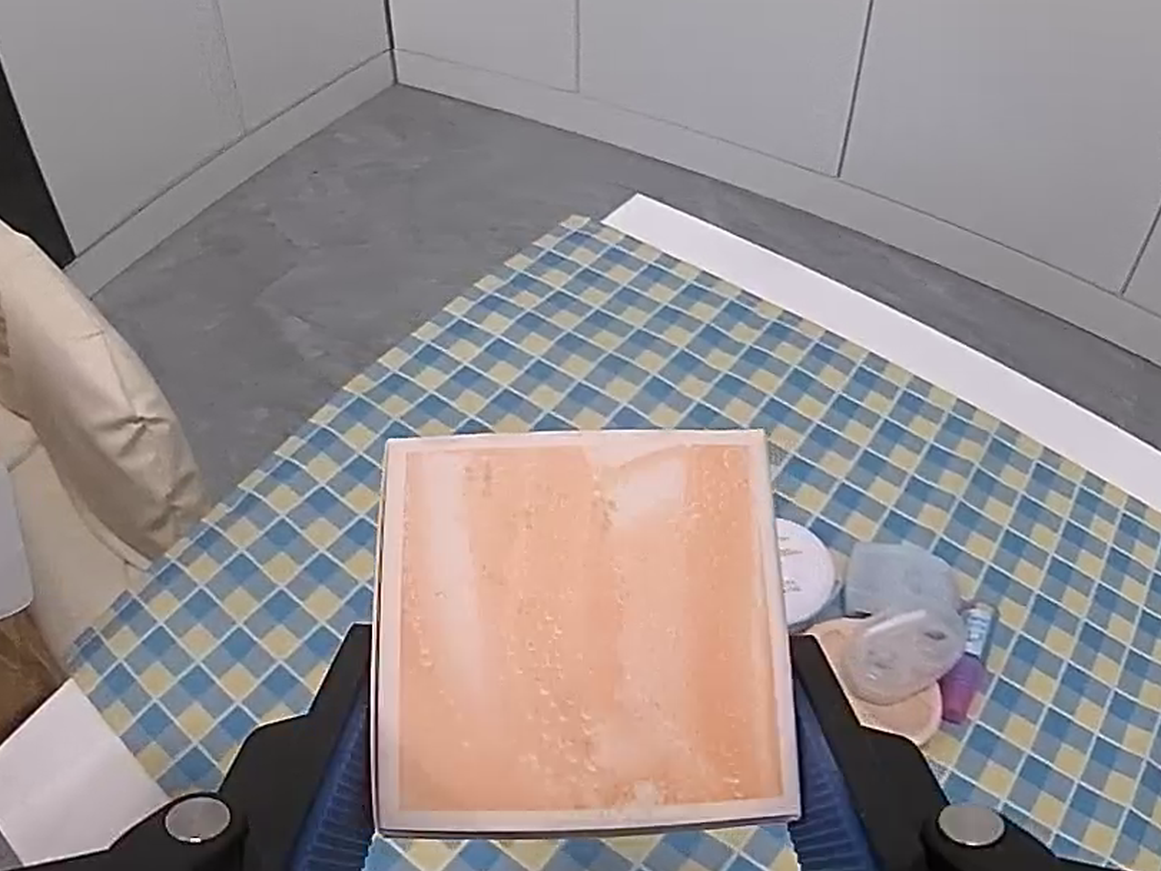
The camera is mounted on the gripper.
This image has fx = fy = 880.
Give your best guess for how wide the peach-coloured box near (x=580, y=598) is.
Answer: Approx. 4.9 centimetres.
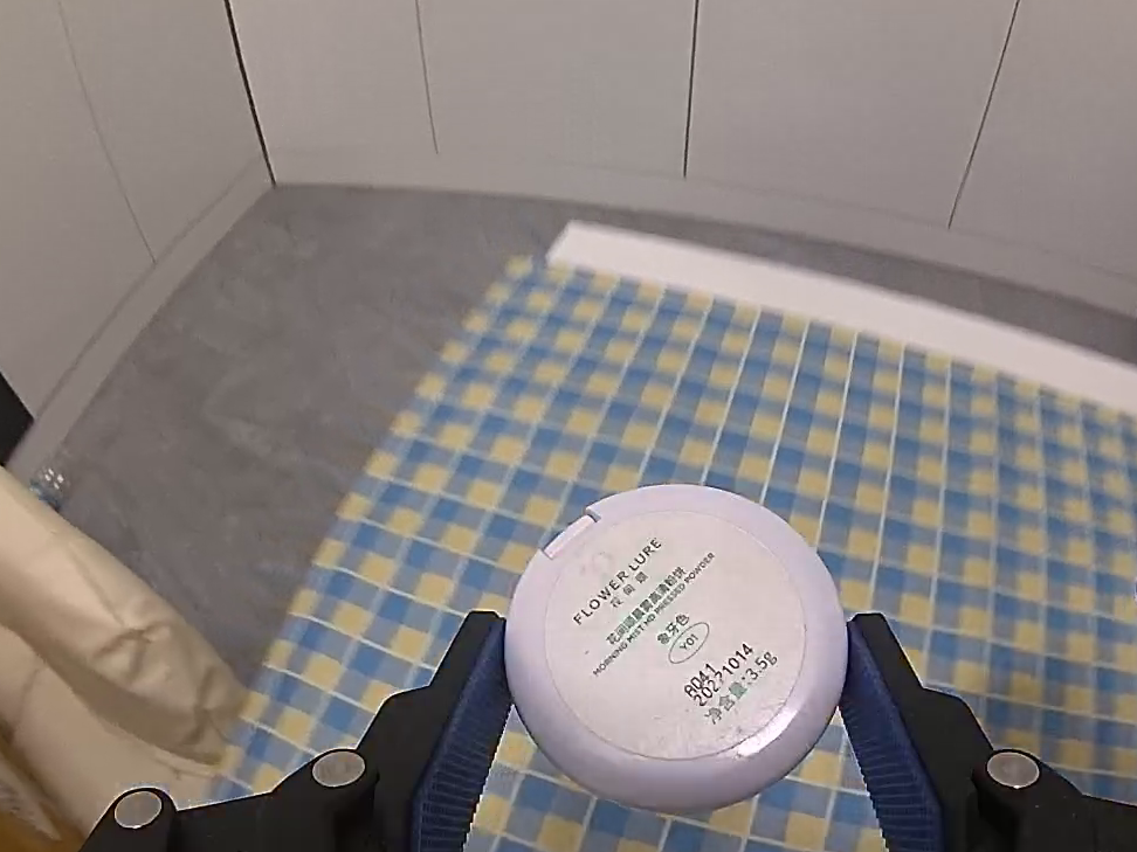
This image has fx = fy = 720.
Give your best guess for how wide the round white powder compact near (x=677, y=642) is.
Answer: Approx. 5.4 centimetres.
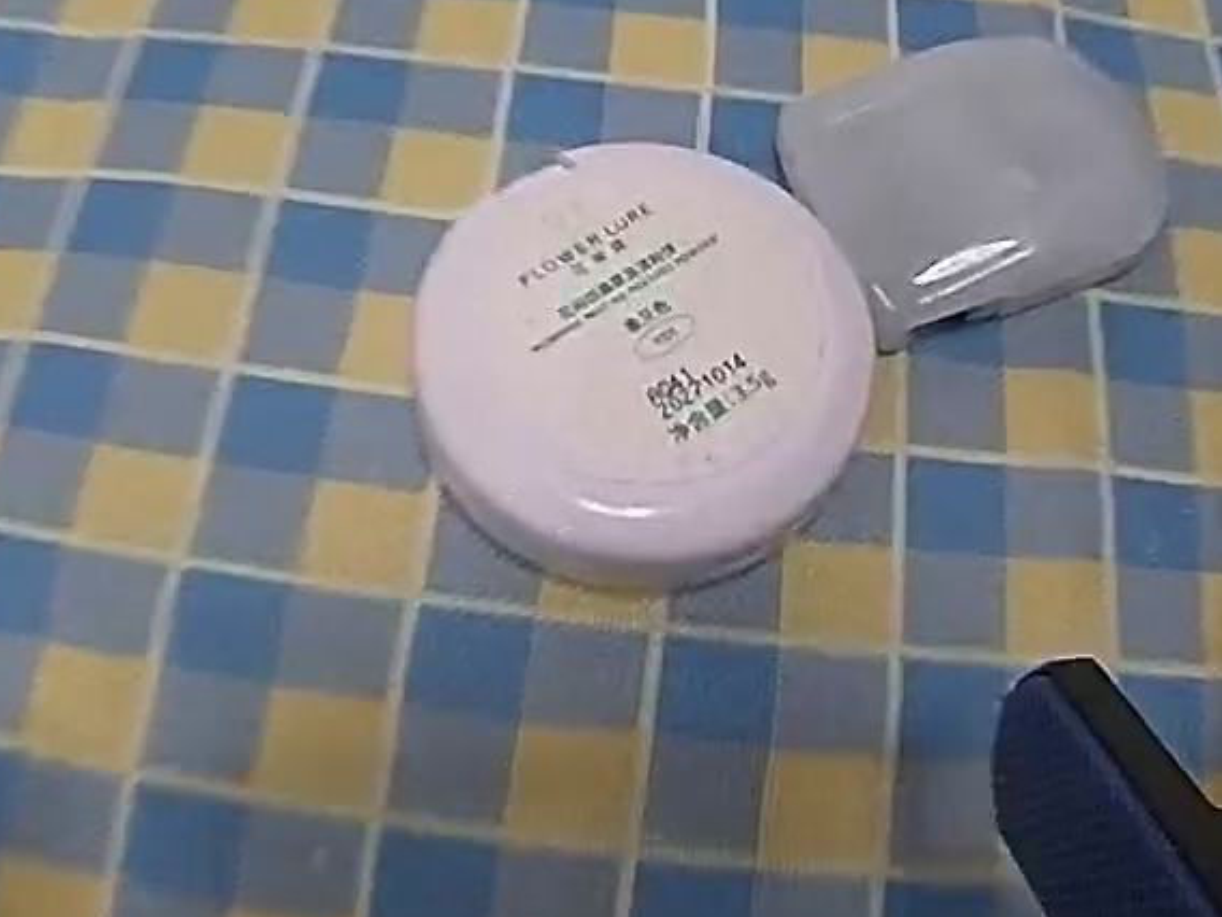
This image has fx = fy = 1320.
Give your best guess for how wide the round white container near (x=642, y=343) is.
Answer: Approx. 5.4 centimetres.
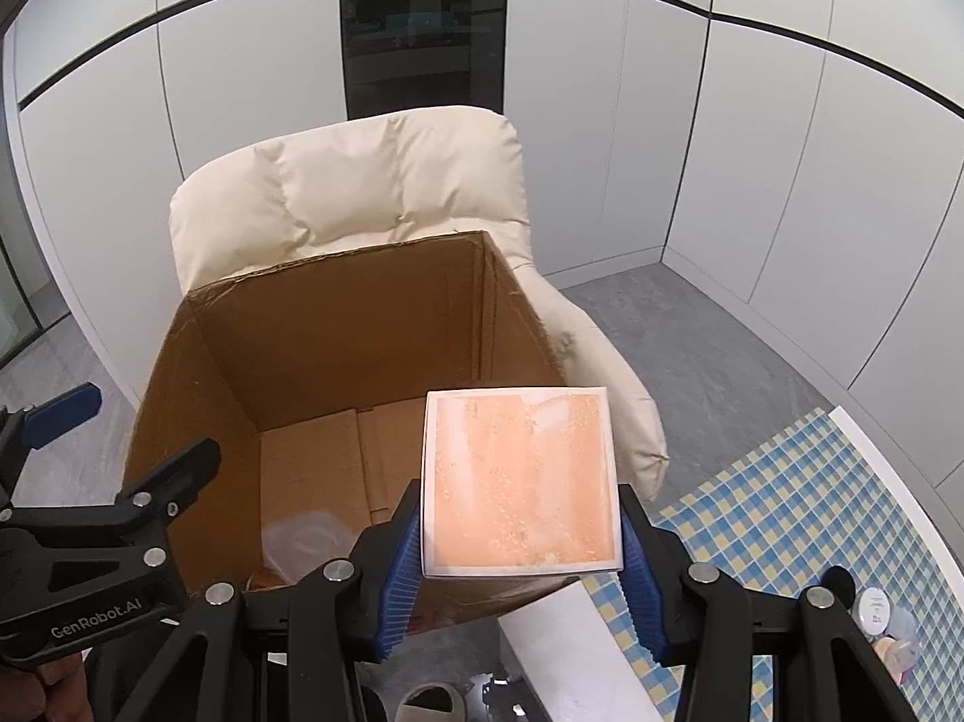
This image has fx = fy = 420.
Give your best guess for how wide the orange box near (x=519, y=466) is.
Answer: Approx. 4.9 centimetres.
